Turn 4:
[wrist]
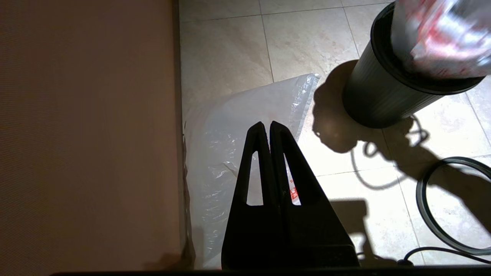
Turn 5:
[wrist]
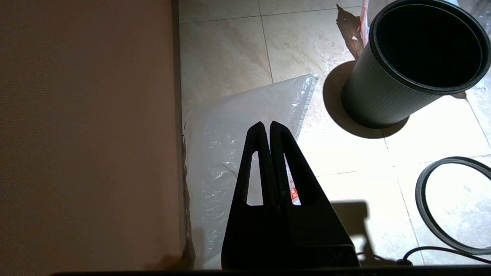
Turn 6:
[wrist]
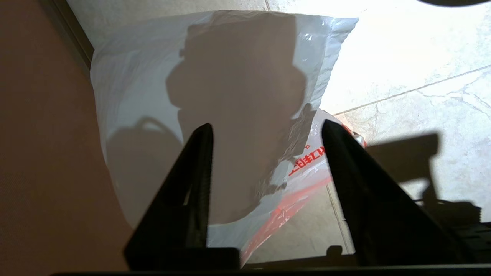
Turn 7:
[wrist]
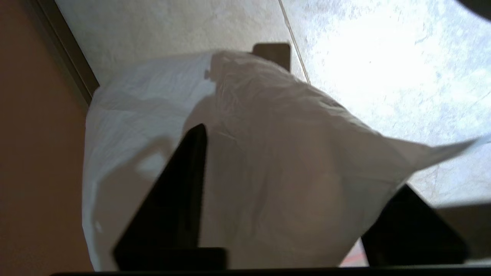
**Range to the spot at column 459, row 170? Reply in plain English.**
The picture puts the spot at column 459, row 170 at a depth of 33.0 cm.

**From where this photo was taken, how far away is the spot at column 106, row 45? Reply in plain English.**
Measured from the camera, the spot at column 106, row 45 is 39.6 cm away.

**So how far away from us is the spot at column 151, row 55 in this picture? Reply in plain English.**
From the viewpoint of this photo, the spot at column 151, row 55 is 38.0 cm away.

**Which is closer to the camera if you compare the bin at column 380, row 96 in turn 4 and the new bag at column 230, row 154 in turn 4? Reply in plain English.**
Of the bin at column 380, row 96 in turn 4 and the new bag at column 230, row 154 in turn 4, the one in front from the camera's view is the new bag.

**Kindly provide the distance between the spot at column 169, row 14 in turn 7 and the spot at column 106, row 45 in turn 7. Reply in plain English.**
The spot at column 106, row 45 in turn 7 lies at a distance from the spot at column 169, row 14 in turn 7 of about 12.4 cm.

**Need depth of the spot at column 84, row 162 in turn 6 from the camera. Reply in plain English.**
The camera sees the spot at column 84, row 162 in turn 6 at a depth of 35.4 cm.

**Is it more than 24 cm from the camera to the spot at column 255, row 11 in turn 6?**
Yes

